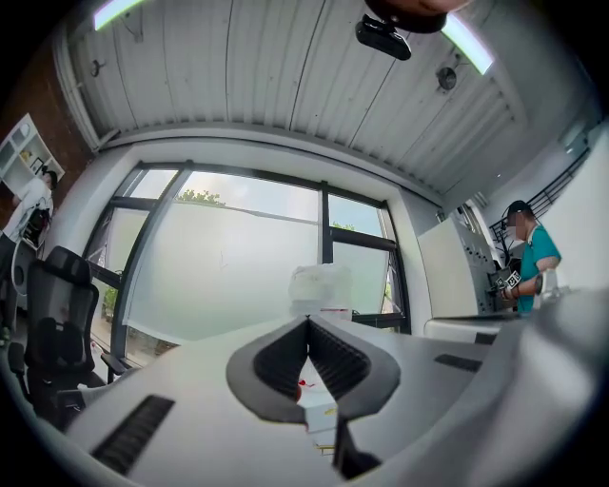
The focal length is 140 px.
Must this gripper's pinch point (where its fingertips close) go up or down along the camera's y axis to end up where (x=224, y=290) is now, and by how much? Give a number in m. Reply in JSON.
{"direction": "down", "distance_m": 0.315}

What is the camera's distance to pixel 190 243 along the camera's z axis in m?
1.073

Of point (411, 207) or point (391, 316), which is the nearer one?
point (391, 316)

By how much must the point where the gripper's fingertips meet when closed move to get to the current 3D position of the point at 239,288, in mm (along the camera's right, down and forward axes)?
(-531, 301, 930)

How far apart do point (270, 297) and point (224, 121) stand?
197.2cm

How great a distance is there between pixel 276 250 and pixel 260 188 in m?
0.776

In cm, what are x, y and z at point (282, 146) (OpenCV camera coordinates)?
(-25.8, -105.5, 137.4)

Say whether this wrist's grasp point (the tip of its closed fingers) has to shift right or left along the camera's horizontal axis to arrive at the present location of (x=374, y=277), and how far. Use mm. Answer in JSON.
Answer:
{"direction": "right", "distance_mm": 728}

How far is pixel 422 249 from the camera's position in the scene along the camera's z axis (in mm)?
1201

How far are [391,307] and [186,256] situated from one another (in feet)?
6.835

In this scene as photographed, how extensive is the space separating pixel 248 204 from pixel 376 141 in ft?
5.416

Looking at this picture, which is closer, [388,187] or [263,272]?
[263,272]

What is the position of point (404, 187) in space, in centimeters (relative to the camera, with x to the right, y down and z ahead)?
(139.6, -79.0, 171.2)

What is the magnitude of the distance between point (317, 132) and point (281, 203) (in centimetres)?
93.4

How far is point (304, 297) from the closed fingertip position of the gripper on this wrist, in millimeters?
416

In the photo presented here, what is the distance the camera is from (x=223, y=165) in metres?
1.486

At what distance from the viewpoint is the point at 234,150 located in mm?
1315

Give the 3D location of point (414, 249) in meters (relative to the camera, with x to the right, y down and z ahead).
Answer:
(1.141, 0.063, 1.297)

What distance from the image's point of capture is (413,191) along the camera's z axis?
174.4 cm

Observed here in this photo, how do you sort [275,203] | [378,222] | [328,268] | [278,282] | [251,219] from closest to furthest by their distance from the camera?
1. [328,268]
2. [278,282]
3. [251,219]
4. [275,203]
5. [378,222]

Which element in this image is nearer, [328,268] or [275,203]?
[328,268]

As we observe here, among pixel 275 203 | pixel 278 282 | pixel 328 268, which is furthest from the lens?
pixel 275 203

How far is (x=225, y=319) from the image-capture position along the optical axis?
92.5 centimetres

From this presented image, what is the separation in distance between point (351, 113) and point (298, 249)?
60.57 inches

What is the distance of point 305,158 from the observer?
1.409m

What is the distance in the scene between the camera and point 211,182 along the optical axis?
55.43 inches

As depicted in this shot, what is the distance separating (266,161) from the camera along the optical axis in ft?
4.774
